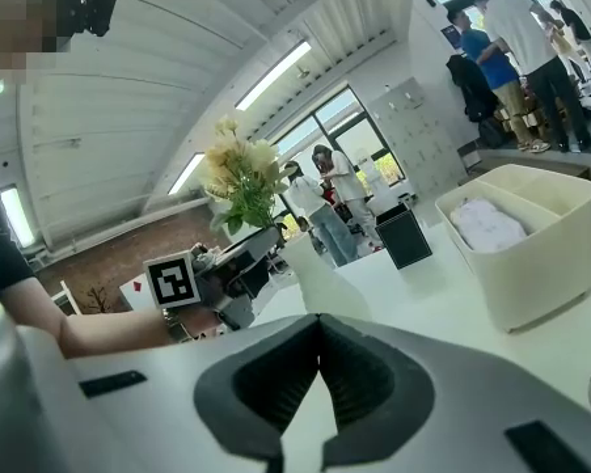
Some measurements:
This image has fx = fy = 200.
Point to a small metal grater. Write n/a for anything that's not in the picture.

n/a

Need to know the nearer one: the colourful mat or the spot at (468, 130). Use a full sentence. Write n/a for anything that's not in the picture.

n/a

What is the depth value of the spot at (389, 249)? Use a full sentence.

In camera coordinates, the spot at (389, 249) has a depth of 1.3 ft.

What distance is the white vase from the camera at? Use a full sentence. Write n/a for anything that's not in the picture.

Seen from the camera, the white vase lies at a depth of 1.0 ft.

